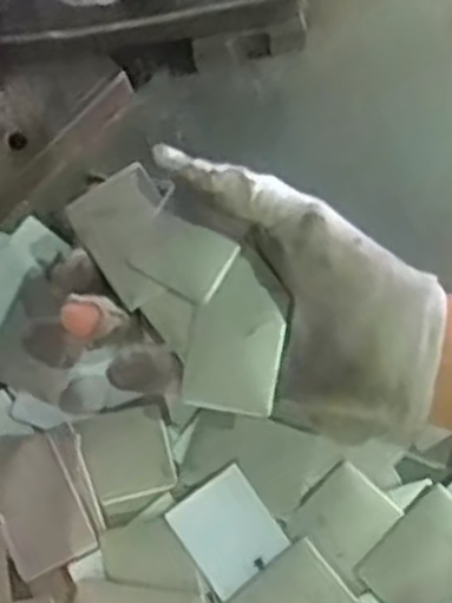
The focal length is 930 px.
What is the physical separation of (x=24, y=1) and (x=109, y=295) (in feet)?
0.422

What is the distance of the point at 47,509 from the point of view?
37.4 centimetres

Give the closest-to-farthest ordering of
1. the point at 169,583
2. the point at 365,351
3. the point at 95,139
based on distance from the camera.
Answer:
the point at 365,351, the point at 169,583, the point at 95,139

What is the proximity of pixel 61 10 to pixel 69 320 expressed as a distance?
0.126 m

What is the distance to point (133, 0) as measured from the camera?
0.375 meters

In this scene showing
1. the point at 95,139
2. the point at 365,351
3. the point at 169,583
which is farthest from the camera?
the point at 95,139

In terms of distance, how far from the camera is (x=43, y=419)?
0.382 metres

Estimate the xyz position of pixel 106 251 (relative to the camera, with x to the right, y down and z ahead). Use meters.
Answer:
(-0.045, -0.019, 0.355)

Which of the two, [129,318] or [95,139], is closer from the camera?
[129,318]

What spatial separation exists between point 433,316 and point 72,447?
15.5cm

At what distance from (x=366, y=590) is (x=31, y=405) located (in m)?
0.153

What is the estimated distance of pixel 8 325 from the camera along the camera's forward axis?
1.281ft

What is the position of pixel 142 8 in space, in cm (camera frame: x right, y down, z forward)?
(-3.4, -11.9, 37.8)

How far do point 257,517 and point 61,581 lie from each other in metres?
0.080

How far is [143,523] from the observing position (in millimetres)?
367

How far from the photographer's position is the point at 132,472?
1.219ft

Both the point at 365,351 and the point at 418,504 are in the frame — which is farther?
the point at 418,504

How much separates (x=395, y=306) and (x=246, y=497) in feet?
0.338

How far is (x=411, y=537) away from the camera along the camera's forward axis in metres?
0.363

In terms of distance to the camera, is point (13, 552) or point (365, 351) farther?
point (13, 552)

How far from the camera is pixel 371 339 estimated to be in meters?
0.320

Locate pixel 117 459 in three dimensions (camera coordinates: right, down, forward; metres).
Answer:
(-0.043, 0.063, 0.373)

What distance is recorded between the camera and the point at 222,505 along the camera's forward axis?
0.365 metres
